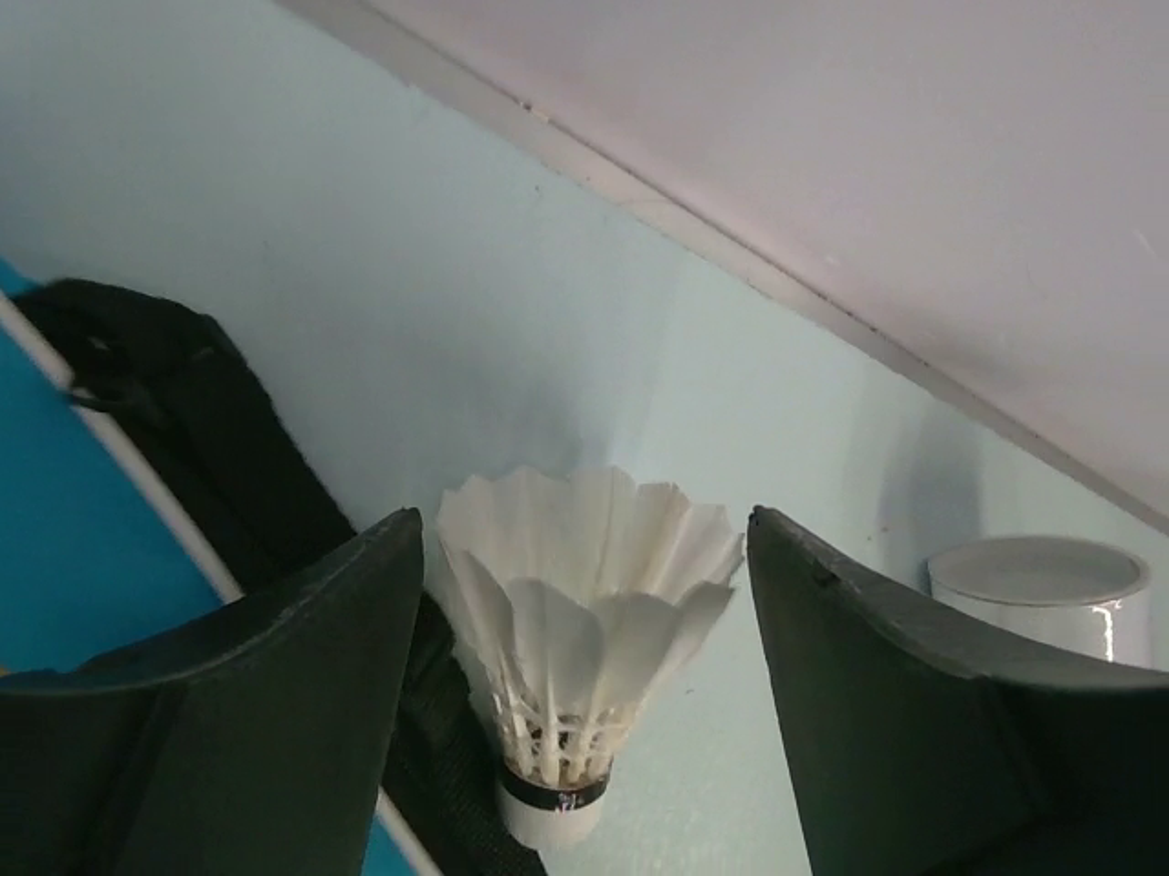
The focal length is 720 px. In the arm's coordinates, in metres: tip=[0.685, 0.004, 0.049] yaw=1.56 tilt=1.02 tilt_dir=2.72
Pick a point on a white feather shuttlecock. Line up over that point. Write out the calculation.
White feather shuttlecock: at (576, 639)
Going straight down, the gripper lands at: (581, 528)
Offset right in the picture ~ -0.013 m
Offset up in the picture ~ -0.017 m
Picture right, in the arm's axes = (cos(yaw), sin(yaw)) = (cos(1.56), sin(1.56)) = (0.011, 1.000)
Picture up, in the arm's axes = (-sin(yaw), cos(yaw)) = (-1.000, 0.011)
Move = offset right * picture right + offset up * picture up = -0.013 * (0.011, 1.000) + (-0.017) * (-1.000, 0.011) = (0.017, -0.013) m
Target = tip + move = (0.685, 0.004) + (0.017, -0.013) = (0.702, -0.009) m
Length of the move = sqrt(0.017**2 + (-0.013)**2) = 0.021 m
Lined up already (within 0.02 m)? 0.021 >= 0.02, so no
